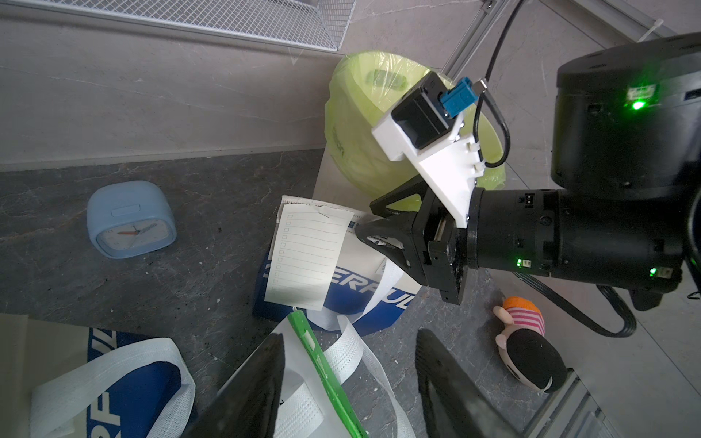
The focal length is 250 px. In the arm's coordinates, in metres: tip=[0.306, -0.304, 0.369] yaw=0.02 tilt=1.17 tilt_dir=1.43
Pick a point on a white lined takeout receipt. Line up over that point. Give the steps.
White lined takeout receipt: at (309, 254)
Going straight down, the gripper lands at: (297, 380)
Offset right in the image ≈ 0.005 m
Offset up in the image ≈ 0.114 m
Image right, in the arm's axes = (cos(yaw), sin(yaw)) = (cos(0.02), sin(0.02)) = (1.000, 0.020)
Image up, in the arm's axes = (-sin(yaw), cos(yaw)) = (-0.020, 1.000)
Move = offset right * image right + offset up * image up = 0.005 * (1.000, 0.020) + 0.114 * (-0.020, 1.000) = (0.003, 0.114) m
New position = tip + move = (0.306, -0.304) + (0.003, 0.114) = (0.309, -0.190) m
Length of the move = sqrt(0.003^2 + 0.114^2) = 0.114 m
Lined up before the move (within 0.02 m)? 0.114 >= 0.02, so no
